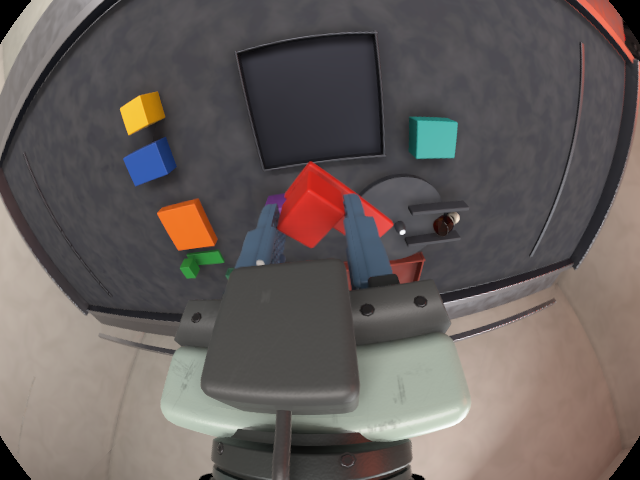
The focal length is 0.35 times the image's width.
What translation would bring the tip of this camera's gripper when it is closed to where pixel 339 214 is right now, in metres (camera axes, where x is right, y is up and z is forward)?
(0.016, -0.002, -0.025)

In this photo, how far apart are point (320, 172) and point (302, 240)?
0.052 metres

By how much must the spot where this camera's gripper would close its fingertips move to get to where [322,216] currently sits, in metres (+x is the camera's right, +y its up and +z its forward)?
(0.006, -0.003, -0.025)

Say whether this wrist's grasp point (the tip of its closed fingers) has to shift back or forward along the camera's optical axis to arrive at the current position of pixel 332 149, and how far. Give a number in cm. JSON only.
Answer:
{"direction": "forward", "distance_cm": 16.7}

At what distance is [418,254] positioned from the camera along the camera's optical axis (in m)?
0.466

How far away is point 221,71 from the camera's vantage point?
24.0 centimetres

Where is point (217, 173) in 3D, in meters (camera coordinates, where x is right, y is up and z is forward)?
(-0.174, 0.113, 0.346)

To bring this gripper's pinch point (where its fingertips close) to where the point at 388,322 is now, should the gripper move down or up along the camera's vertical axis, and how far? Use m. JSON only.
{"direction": "down", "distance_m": 0.042}

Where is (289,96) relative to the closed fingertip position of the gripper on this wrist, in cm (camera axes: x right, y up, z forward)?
(-3.8, 18.4, 11.4)

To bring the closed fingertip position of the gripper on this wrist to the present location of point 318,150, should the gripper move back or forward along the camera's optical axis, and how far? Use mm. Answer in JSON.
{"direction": "forward", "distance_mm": 168}

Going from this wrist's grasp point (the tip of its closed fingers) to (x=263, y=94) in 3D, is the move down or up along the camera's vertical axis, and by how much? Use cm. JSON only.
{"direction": "up", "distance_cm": 18.8}

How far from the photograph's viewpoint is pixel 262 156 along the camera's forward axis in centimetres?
32.3

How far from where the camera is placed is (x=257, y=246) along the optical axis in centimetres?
11.5

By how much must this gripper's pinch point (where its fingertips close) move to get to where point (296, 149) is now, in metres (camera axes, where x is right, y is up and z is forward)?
(-0.031, 0.120, 0.166)

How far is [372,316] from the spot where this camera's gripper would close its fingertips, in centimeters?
10.3

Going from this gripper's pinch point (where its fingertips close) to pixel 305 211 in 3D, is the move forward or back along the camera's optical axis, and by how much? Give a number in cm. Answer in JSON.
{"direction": "back", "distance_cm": 2.7}

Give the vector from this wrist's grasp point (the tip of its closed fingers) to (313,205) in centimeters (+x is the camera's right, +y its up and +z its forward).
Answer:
(0.1, 0.3, -3.0)

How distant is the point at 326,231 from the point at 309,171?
0.135 ft

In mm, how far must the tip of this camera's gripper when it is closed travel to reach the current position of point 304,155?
207

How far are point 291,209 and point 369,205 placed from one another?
7.4 cm
